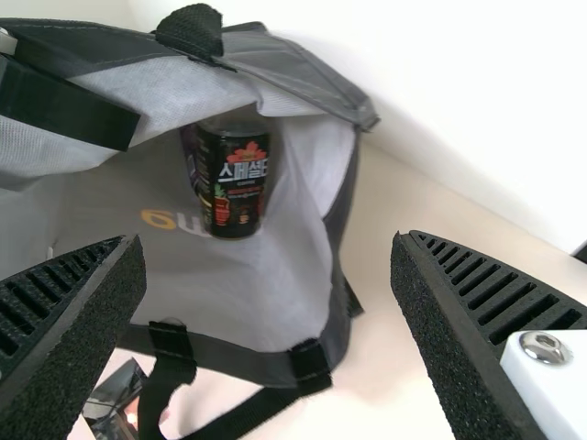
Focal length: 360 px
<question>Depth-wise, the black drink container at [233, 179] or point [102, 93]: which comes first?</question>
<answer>point [102, 93]</answer>
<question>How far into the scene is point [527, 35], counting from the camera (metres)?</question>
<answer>around 0.271 m</answer>
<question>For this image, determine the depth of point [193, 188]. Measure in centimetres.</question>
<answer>around 44.2 cm</answer>
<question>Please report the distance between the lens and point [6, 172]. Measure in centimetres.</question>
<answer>around 19.4 cm</answer>
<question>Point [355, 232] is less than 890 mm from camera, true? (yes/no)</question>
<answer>yes</answer>
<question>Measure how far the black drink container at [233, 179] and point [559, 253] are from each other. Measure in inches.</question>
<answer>around 13.5 in</answer>
